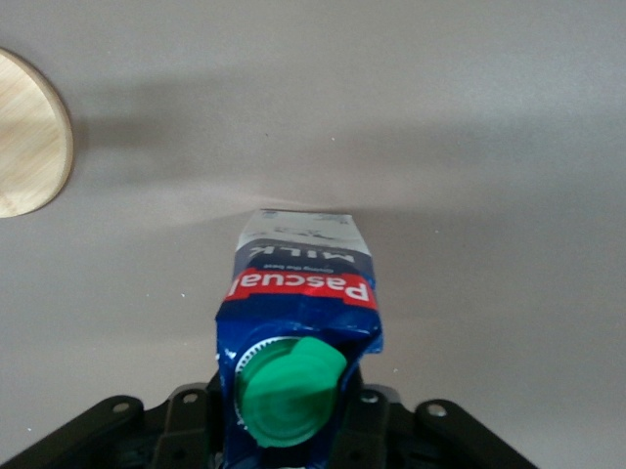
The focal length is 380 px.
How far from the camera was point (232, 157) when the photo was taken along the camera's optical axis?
28.6 cm

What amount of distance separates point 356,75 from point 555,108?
14.9 centimetres

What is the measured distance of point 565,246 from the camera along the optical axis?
30.5 centimetres

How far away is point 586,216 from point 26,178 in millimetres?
433

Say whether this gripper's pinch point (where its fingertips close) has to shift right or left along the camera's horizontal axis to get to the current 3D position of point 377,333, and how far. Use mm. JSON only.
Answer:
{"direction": "right", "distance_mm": 30}

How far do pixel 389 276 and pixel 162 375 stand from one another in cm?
21.8

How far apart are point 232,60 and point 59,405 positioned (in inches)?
13.30

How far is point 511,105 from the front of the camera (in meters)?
0.28

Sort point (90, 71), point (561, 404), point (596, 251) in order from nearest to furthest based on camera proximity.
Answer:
point (90, 71), point (596, 251), point (561, 404)

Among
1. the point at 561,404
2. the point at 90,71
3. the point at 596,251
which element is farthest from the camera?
the point at 561,404

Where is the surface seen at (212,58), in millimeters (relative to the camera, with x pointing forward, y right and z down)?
(268, -73, -129)

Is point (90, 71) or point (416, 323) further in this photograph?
point (416, 323)

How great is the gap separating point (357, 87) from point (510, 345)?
0.825ft

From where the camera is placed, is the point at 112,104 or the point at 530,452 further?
the point at 530,452

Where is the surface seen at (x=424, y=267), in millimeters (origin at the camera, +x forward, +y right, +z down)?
(309, 89, 23)

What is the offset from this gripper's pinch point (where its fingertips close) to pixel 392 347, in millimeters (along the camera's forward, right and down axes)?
(163, 77, 32)

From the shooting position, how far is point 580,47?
10.50 inches

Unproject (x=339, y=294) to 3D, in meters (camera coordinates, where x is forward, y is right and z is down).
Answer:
(0.129, 0.008, 0.019)

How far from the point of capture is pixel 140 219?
298mm

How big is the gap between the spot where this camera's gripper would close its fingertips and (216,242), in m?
0.17

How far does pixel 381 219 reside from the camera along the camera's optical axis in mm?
298

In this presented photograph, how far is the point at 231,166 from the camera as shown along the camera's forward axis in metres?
0.29

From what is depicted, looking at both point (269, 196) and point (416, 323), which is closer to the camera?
point (269, 196)

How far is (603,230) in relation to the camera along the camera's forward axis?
0.988 ft

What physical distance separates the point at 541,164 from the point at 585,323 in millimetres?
147

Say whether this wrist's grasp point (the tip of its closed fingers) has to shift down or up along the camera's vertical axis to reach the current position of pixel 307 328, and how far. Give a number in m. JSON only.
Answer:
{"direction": "up", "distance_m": 0.035}

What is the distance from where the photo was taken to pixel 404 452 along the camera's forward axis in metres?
0.10
